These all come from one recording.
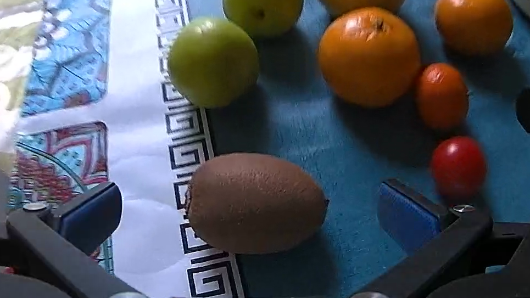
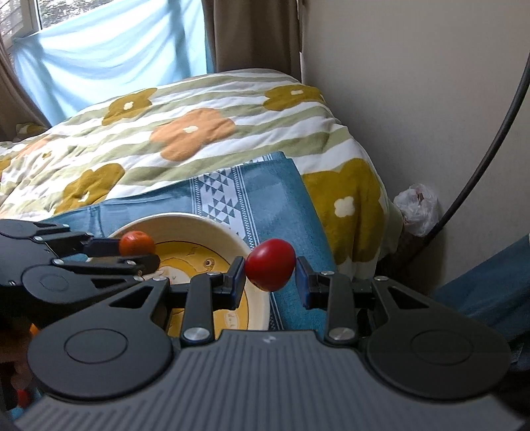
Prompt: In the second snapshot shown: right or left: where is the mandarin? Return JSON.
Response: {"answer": "left"}

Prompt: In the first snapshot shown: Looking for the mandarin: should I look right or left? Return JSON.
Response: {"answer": "right"}

